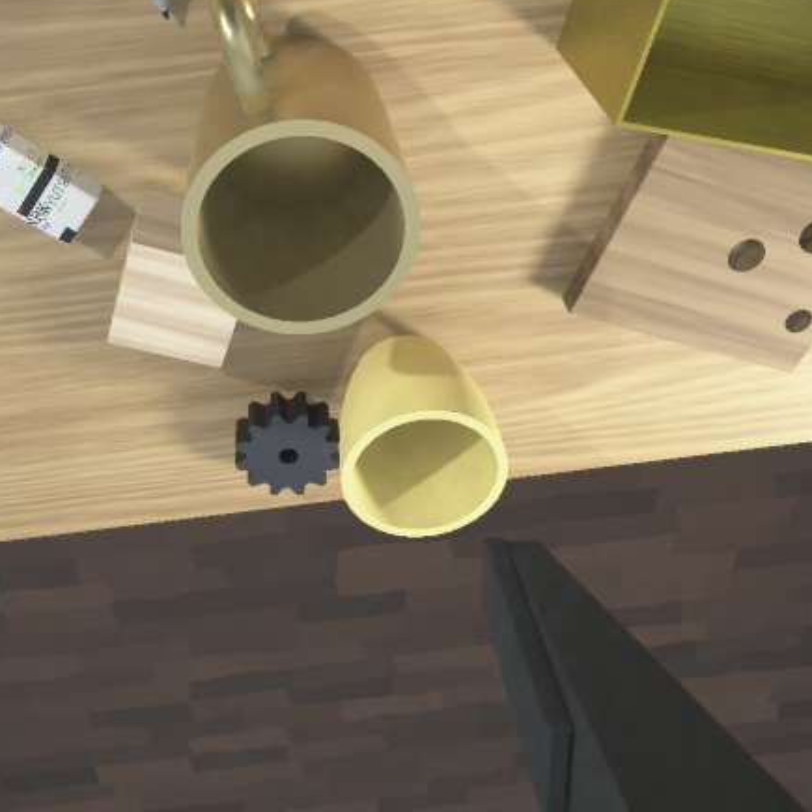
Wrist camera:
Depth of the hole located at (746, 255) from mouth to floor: 0.6 cm
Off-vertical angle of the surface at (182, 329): 90 degrees
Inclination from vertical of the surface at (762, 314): 90 degrees
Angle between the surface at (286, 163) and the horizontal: 0 degrees
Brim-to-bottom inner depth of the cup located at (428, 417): 6.4 cm
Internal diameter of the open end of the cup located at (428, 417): 5.7 cm
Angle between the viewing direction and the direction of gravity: 39 degrees
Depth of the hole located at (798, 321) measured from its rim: 0.6 cm
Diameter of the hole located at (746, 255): 1.5 cm
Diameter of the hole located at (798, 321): 1.2 cm
